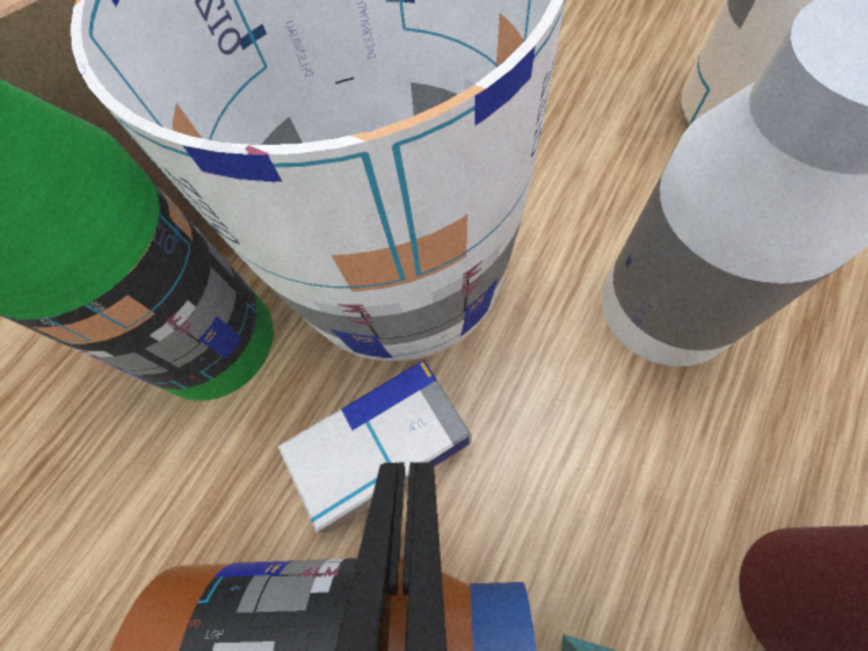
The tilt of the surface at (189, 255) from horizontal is 90°.
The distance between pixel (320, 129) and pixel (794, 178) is 5.3 inches.
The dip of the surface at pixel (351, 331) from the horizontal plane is 86°.
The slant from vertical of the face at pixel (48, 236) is 22°.
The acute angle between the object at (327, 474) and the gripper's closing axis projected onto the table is 31°.
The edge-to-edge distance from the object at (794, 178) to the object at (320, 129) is 1.2 inches.
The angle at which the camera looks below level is 66°.
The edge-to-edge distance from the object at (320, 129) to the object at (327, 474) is 0.2 inches.
